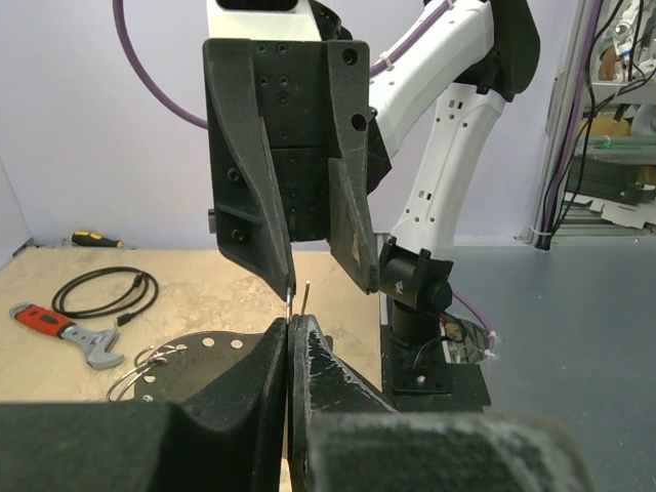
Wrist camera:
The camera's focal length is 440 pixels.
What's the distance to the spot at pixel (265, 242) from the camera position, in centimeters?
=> 18.0 centimeters
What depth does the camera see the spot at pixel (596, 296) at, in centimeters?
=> 67.5 centimeters
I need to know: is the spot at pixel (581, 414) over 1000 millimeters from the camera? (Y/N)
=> N
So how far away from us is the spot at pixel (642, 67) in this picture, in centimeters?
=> 69.6 centimeters
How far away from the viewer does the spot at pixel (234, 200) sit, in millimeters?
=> 209 millimeters
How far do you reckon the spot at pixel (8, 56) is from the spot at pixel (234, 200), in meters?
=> 0.800 meters
